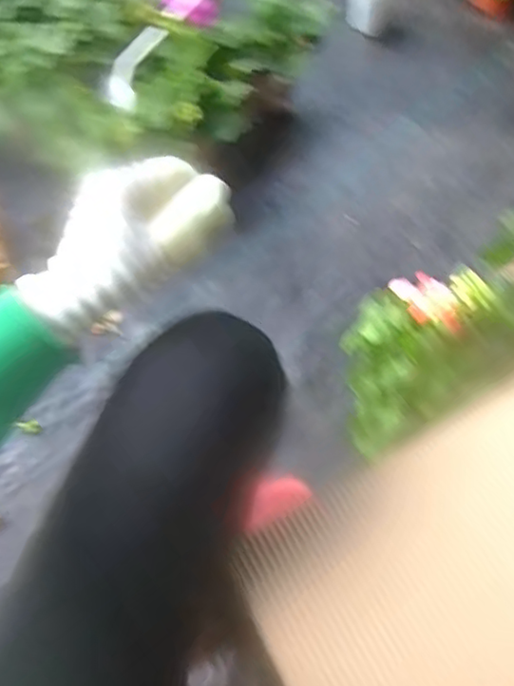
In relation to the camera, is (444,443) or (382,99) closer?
(444,443)

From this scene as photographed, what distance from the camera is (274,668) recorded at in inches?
18.94

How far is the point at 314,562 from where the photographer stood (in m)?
0.508

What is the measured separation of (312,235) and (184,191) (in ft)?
2.050

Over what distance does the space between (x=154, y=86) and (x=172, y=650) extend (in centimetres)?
80.2

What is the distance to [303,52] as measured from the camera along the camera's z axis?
3.508ft

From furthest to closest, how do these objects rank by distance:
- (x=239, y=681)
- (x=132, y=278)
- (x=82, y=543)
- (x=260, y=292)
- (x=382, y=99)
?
(x=382, y=99), (x=260, y=292), (x=239, y=681), (x=82, y=543), (x=132, y=278)

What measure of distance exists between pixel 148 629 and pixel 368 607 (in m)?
0.171

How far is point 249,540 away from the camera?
512 mm

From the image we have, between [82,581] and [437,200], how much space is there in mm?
828

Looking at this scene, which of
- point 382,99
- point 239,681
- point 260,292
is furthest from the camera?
point 382,99

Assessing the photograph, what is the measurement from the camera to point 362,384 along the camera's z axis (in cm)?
76.4

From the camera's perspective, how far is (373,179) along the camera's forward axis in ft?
3.482

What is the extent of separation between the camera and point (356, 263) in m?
1.027

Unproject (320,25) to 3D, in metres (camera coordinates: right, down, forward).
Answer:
(0.105, -0.521, 1.059)

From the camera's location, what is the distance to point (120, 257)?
0.421 m

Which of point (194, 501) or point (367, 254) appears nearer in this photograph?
point (194, 501)

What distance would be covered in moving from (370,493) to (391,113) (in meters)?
0.873

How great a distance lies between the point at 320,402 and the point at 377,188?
0.380 metres

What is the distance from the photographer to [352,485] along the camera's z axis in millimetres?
525

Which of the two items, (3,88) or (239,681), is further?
(3,88)

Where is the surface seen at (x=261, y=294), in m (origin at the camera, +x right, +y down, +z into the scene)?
(0.008, -0.077, 1.006)

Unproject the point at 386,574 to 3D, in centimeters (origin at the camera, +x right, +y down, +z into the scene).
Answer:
(10.3, 18.5, 49.8)
